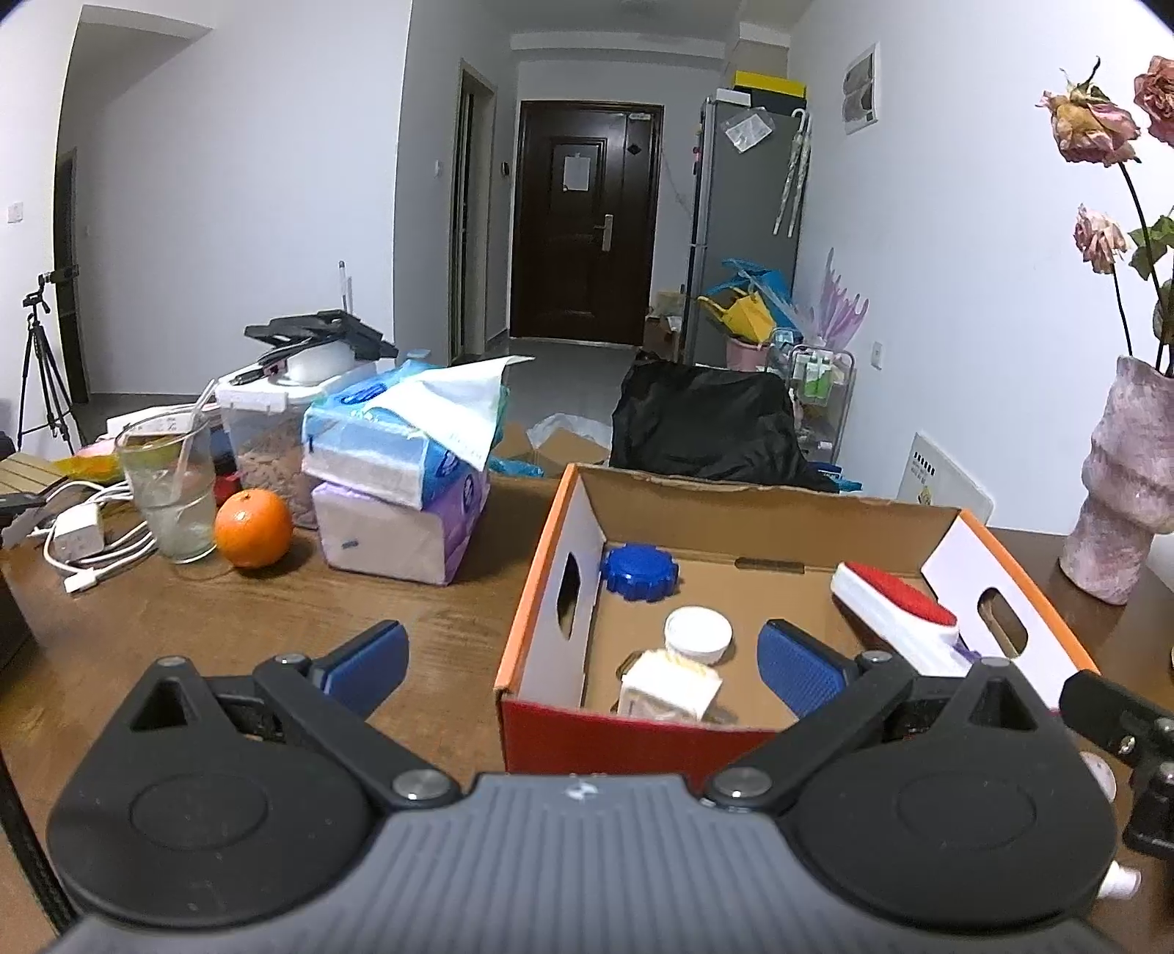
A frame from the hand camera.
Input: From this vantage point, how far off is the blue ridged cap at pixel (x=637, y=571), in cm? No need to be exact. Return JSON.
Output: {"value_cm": 37}
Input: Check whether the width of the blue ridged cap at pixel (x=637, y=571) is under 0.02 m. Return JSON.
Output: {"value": false}
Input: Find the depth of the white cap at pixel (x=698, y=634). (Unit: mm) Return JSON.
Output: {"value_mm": 314}
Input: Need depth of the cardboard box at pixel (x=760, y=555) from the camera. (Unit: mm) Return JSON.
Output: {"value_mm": 409}
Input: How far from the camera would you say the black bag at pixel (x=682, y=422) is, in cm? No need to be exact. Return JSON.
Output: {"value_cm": 143}
